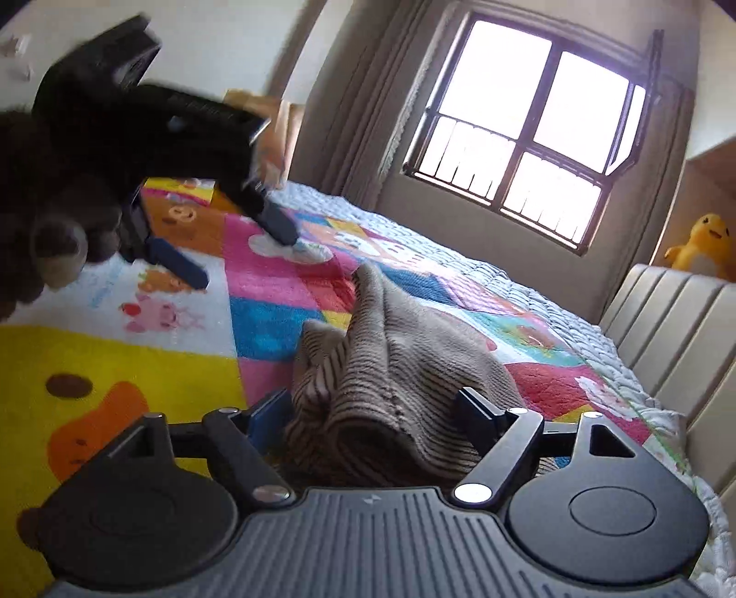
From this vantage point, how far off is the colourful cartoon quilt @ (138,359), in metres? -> around 0.2 meters
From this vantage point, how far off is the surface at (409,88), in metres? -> around 2.1 meters
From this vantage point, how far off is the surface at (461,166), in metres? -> around 2.2 meters
